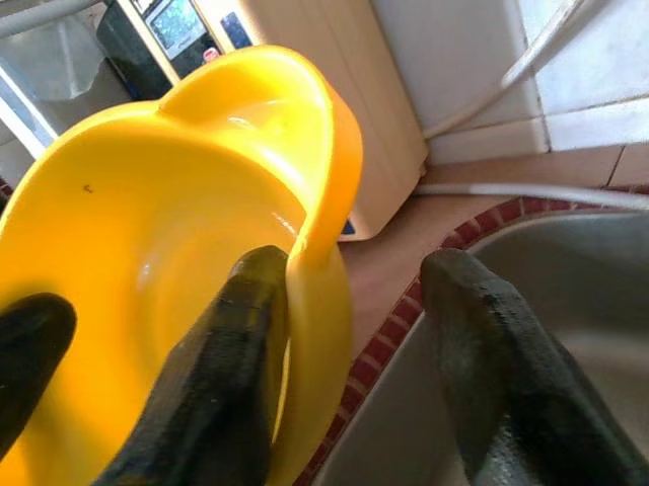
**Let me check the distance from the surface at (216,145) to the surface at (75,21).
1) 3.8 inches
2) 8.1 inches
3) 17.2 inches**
3) 17.2 inches

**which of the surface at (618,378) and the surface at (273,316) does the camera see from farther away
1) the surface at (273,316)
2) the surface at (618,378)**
2) the surface at (618,378)

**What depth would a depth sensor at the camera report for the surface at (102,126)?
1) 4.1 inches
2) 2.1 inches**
1) 4.1 inches

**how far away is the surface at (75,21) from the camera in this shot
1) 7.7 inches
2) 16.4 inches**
2) 16.4 inches

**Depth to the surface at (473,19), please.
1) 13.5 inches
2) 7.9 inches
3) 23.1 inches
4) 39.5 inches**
1) 13.5 inches

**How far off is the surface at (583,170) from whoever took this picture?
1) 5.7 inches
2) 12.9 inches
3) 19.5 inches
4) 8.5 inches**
2) 12.9 inches

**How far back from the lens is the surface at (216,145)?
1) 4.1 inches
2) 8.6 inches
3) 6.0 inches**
1) 4.1 inches

